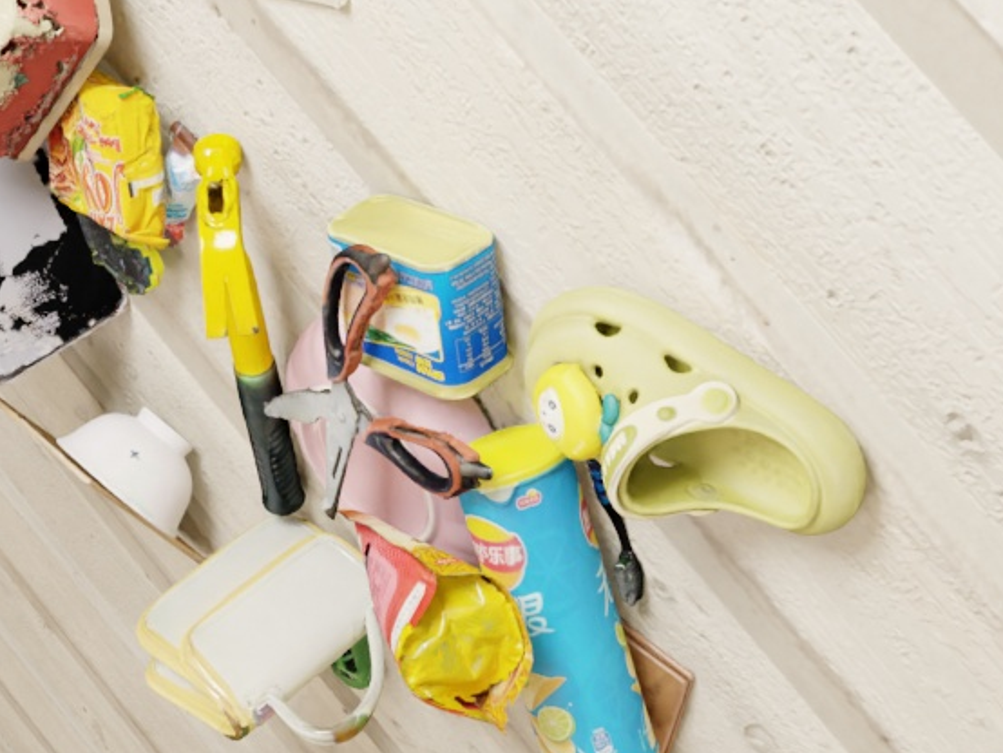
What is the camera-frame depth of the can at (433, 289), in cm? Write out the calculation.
Edges: (419, 202), (419, 391)
Physical size across the view ≈ 10.4 cm
Apparent size = 391 - 202 = 189 px
Focal length ≈ 1660 px
Distance from the camera = focal length * physical size / apparent size = 1660 * 10.4 / 189 = 91.3 cm
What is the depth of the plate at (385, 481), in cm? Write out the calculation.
Edges: (288, 356), (492, 431)
Physical size across the view ≈ 13.7 cm
Apparent size = sqrt((492 - 288)^2 + (431 - 356)^2) = 217 px
Distance from the camera = focal length * physical size / apparent size = 1660 * 13.7 / 217 = 104.8 cm
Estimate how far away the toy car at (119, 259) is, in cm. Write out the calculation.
Edges: (79, 226), (163, 267)
Physical size across the view ≈ 6.6 cm
Apparent size = sqrt((163 - 79)^2 + (267 - 226)^2) = 93 px
Distance from the camera = focal length * physical size / apparent size = 1660 * 6.6 / 93 = 117.8 cm
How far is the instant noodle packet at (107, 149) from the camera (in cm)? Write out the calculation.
Edges: (105, 75), (116, 236)
Physical size across the view ≈ 10.4 cm
Apparent size = sqrt((116 - 105)^2 + (236 - 75)^2) = 161 px
Distance from the camera = focal length * physical size / apparent size = 1660 * 10.4 / 161 = 107.2 cm
